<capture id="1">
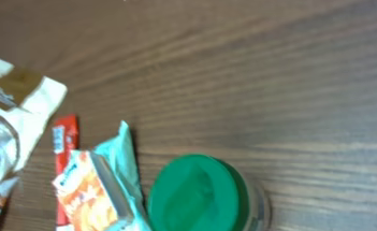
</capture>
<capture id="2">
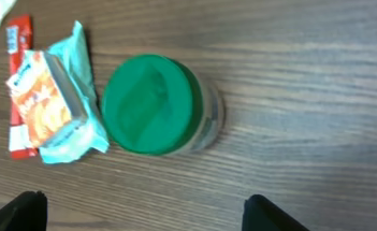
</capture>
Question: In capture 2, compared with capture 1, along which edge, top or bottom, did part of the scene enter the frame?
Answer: Bottom

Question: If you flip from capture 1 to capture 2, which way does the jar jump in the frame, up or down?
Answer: Up

